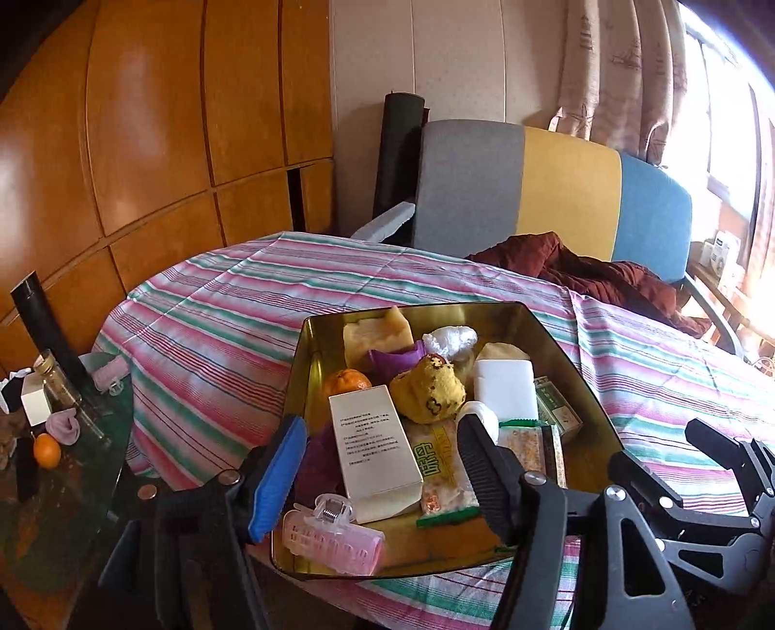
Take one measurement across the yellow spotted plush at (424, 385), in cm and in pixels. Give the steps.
True size ≈ 5.1 cm
Edges: (414, 366), (442, 420)
Size in the image = √((442 − 414)² + (420 − 366)²) = 61 px
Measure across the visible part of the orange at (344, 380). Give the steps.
True size ≈ 4.0 cm
Edges: (323, 385), (366, 376)
Size in the image = √((366 − 323)² + (385 − 376)²) = 44 px
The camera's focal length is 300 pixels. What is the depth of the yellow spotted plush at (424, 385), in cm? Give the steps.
Distance = focal length × true size ÷ size in the image = 300 × 5.1 ÷ 61 = 25.1 cm
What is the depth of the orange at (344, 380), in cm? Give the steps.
Distance = focal length × true size ÷ size in the image = 300 × 4.0 ÷ 44 = 27.3 cm
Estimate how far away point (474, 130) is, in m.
0.844
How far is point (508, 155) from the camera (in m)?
0.828
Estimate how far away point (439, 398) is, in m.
0.231
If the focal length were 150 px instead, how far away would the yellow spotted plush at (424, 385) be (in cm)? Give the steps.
Distance = focal length × true size ÷ size in the image = 150 × 5.1 ÷ 61 = 12.5 cm
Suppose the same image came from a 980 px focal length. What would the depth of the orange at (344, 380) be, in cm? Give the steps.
Distance = focal length × true size ÷ size in the image = 980 × 4.0 ÷ 44 = 89.1 cm
